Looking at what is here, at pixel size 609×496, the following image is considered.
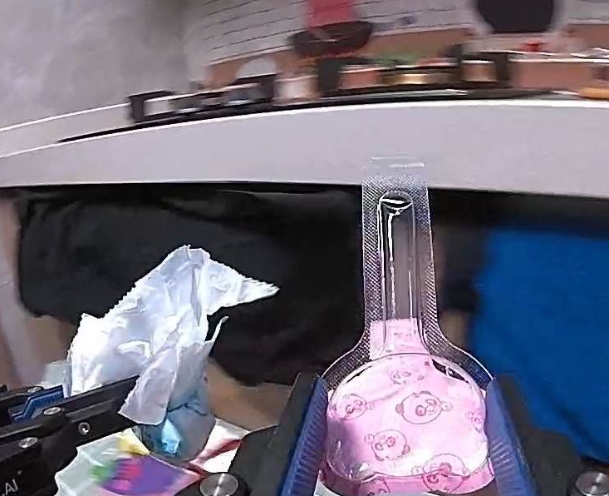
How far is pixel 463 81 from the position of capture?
58.3 cm

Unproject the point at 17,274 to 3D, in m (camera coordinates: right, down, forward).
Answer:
(-0.479, 0.040, 0.747)

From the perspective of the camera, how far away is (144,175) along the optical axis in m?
0.488

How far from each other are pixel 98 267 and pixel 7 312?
0.494m

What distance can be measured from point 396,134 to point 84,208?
0.461 m

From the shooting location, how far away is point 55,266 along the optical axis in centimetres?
68.1

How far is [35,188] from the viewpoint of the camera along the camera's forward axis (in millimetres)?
706

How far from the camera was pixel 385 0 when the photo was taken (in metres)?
0.887

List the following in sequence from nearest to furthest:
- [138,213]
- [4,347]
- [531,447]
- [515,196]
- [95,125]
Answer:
[531,447] → [515,196] → [138,213] → [4,347] → [95,125]

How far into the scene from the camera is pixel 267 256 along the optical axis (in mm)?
413

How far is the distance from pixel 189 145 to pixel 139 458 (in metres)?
0.310

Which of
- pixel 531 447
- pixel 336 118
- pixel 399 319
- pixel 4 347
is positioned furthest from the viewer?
pixel 4 347

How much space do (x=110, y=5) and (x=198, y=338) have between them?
1.134 m

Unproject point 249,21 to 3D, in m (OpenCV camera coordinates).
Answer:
(-0.144, -0.518, 1.102)

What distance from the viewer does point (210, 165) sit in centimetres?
42.2

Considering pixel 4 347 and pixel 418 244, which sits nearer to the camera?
pixel 418 244

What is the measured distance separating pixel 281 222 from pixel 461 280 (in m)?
0.153

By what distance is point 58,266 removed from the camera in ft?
2.216

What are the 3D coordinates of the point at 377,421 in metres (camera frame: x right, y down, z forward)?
(0.017, 0.042, 0.118)

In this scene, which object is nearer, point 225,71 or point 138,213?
point 138,213

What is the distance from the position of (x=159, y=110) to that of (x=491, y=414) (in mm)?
862

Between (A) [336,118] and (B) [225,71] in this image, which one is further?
(B) [225,71]

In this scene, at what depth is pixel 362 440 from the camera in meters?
0.117
